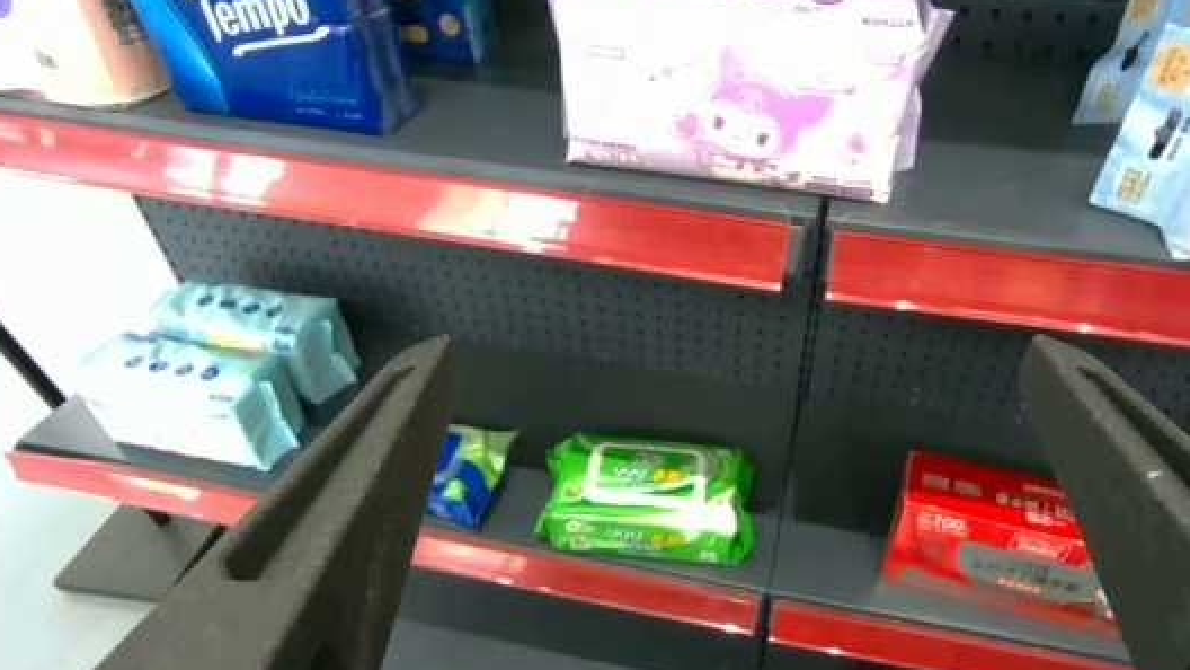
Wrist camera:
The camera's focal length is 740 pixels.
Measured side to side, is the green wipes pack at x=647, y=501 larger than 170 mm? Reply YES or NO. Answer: NO
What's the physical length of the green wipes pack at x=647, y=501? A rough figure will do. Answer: 173 mm
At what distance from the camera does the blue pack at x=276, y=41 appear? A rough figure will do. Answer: 439 mm
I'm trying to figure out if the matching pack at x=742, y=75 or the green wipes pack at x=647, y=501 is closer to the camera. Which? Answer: the matching pack
